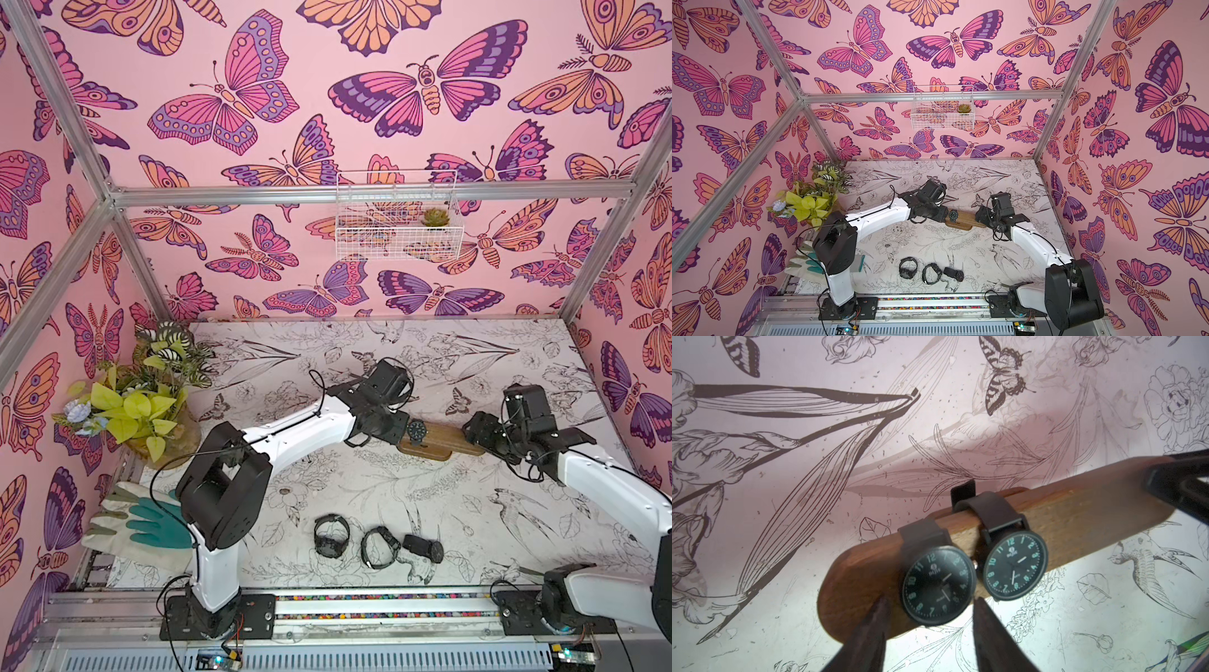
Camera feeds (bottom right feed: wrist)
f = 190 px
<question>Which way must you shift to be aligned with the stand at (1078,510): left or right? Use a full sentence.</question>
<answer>Aligning the TCP with the stand at (1078,510) requires a shift to the right.</answer>
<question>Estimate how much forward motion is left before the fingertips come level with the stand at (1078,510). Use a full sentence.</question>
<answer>Moving straight along its axis, the tool tip reaches the level of the stand at (1078,510) after 1.6 in.</answer>
